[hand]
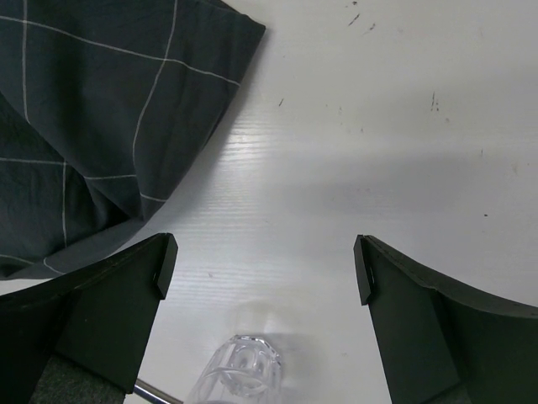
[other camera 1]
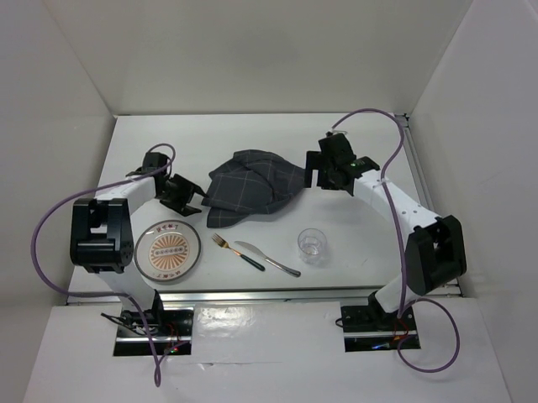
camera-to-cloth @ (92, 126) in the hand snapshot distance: 0.224m
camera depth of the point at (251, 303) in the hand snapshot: 0.295m
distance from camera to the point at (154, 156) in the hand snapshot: 0.219m
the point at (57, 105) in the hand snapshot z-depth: 0.214m
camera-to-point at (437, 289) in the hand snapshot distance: 0.084m
